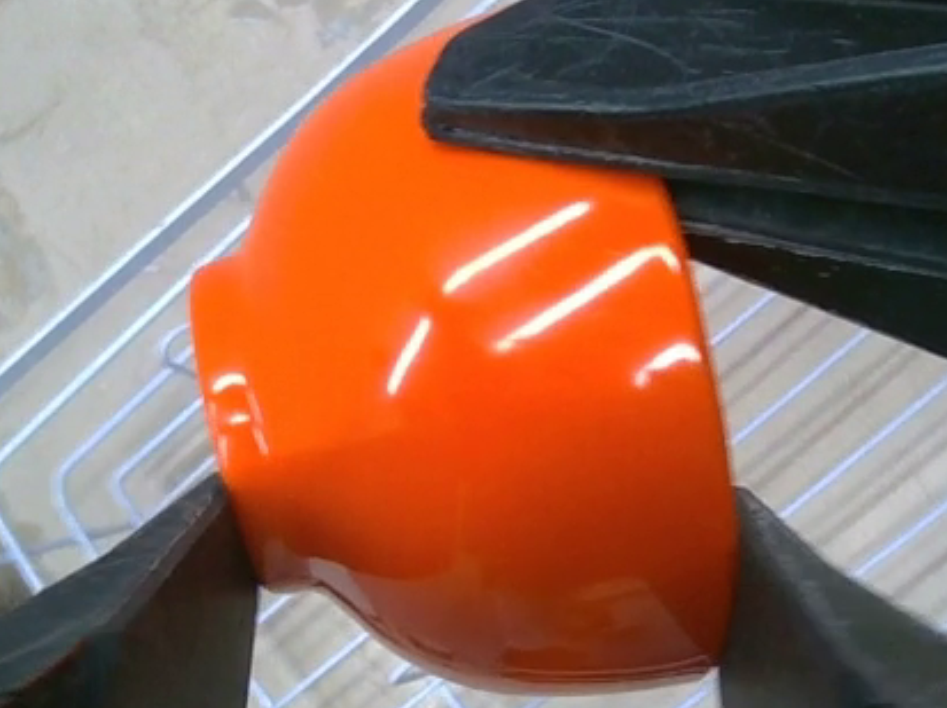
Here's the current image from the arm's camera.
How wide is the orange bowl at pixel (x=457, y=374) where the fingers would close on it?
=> 2.4 inches
